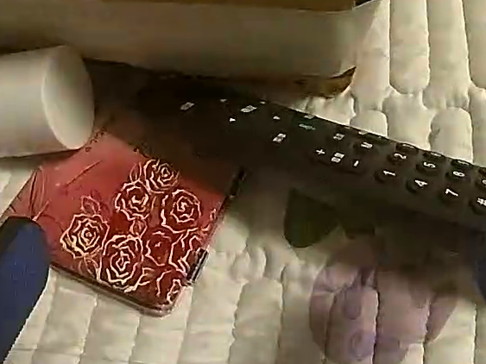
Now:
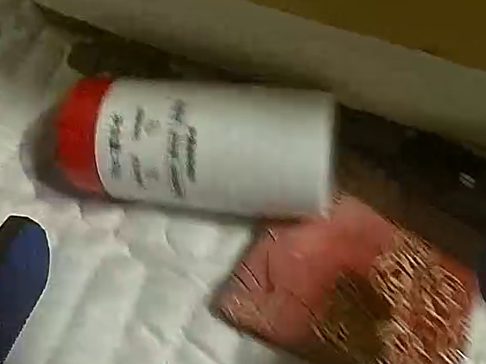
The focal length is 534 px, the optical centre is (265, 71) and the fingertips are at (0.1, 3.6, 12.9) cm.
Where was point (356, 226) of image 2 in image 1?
[111, 158]
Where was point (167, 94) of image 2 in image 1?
out of view
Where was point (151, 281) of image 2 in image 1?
out of view
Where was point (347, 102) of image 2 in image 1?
[100, 56]
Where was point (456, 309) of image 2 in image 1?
[189, 222]
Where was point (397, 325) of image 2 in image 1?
[132, 237]
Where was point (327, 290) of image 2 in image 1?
[76, 210]
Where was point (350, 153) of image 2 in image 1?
[112, 100]
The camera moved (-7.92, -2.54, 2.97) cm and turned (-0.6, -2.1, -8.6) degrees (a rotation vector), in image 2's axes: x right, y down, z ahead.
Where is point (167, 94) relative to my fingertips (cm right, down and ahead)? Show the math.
In image 1: out of view, so can't triangulate
Depth by eye ≈ 14.5 cm
Right of the camera = (x - centre x) · depth / focal length = (167 - 265) · 14.5 / 534 = -2.7 cm
Down from the camera = (y - centre y) · depth / focal length = (94 - 71) · 14.5 / 534 = 0.6 cm
Offset = (right, down, depth) - fingertips = (-2.7, 0.6, 14.5) - (0.1, 3.6, 12.9) = (-2.8, -3.0, 1.6) cm
Between the fingers? no
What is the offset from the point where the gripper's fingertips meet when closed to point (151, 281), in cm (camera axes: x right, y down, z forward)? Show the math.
In image 1: out of view, so can't triangulate
Depth by eye ≈ 14.2 cm
Right of the camera ≈ -3.3 cm
Down from the camera ≈ 6.0 cm
Offset = (right, down, depth) - fingertips = (-3.3, 6.0, 14.2) - (0.1, 3.6, 12.9) = (-3.4, 2.4, 1.3) cm
Between the fingers? no
